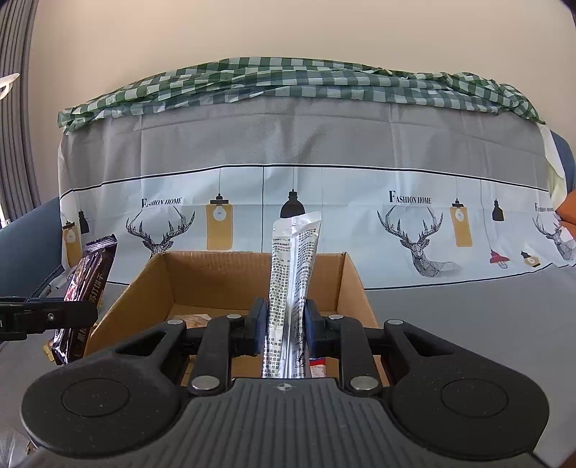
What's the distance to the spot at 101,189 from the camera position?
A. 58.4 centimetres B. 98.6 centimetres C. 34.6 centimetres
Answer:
A.
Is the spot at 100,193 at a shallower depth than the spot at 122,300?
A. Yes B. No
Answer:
B.
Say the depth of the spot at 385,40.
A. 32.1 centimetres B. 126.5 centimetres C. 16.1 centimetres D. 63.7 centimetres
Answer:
D.
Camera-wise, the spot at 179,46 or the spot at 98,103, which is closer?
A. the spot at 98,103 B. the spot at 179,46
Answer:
A.
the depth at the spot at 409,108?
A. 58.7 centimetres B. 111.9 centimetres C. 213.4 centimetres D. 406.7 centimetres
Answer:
A.
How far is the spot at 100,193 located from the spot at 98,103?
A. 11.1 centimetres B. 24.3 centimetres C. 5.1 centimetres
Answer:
B.
